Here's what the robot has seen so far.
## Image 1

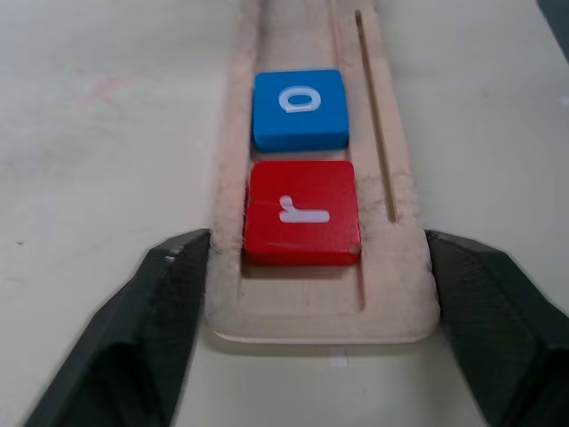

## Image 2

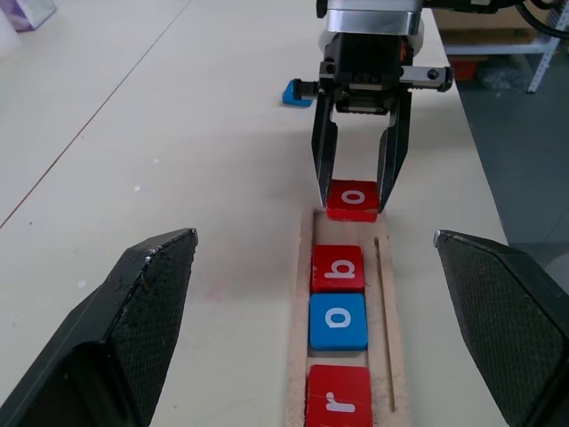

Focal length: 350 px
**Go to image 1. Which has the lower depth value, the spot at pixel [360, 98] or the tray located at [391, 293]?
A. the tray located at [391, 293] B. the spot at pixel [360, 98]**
A

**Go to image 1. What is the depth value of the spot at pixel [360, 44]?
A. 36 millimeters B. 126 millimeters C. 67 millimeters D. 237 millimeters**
B

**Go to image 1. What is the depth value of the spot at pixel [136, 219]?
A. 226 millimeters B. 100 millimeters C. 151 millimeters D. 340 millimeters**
B

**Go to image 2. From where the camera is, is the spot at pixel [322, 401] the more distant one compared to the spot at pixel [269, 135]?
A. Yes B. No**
B

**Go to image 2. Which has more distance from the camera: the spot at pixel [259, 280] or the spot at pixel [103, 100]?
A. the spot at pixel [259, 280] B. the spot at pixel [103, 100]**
B

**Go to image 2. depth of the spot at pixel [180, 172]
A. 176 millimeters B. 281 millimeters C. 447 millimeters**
B

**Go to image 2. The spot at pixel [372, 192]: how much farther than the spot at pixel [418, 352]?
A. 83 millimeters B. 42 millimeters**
B

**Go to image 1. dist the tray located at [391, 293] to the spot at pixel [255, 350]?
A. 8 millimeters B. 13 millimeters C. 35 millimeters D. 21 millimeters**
C

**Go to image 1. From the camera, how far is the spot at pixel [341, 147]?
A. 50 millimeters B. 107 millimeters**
B

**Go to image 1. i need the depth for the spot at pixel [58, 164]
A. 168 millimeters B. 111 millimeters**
B

